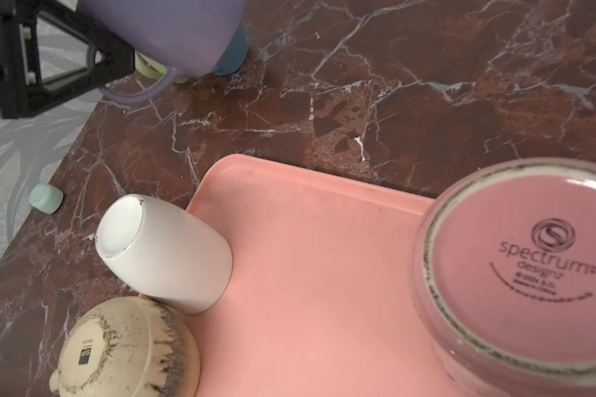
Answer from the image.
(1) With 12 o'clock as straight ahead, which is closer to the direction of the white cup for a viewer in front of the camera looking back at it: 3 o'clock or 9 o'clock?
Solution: 3 o'clock
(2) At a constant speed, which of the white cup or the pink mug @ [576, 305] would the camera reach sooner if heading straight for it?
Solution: the pink mug
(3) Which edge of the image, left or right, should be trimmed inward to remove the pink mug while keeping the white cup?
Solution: right
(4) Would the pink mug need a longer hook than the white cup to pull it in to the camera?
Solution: no
